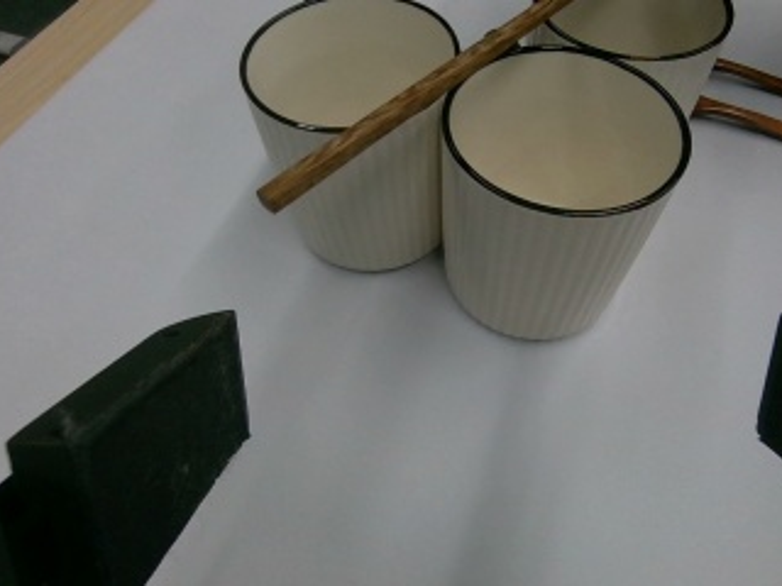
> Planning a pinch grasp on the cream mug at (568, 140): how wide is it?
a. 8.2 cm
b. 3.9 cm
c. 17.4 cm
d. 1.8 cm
a
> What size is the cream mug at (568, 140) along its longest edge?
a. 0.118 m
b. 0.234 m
a
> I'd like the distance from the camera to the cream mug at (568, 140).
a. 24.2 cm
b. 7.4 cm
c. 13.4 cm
a
